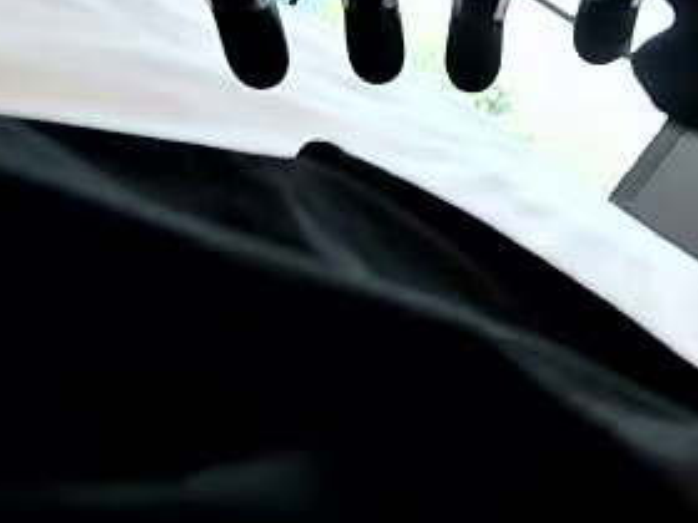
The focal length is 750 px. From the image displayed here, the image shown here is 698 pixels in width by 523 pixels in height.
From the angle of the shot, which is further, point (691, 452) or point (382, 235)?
point (382, 235)

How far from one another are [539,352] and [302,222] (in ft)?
0.231

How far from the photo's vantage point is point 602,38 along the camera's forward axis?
160mm

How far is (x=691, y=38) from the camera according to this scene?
0.208 ft

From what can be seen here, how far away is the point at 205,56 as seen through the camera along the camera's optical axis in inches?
16.91

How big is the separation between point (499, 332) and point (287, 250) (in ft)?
0.194

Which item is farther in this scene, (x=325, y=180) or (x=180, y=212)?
(x=325, y=180)

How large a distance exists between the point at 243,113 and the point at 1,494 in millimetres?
294

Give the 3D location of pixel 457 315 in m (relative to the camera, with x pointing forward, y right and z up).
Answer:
(0.192, 0.028, -0.013)

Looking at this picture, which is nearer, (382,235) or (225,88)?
(382,235)

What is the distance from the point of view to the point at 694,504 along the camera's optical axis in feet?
0.511

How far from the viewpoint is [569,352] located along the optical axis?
209 mm

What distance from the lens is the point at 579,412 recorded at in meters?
0.171

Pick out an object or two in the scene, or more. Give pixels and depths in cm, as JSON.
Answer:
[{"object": "black cloth", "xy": [203, 409], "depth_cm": 13.4}]

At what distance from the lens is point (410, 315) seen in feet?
0.585

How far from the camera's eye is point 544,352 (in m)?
0.199

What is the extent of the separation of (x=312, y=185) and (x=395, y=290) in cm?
5.5

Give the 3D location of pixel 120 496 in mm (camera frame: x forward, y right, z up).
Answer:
(110, -30, -31)
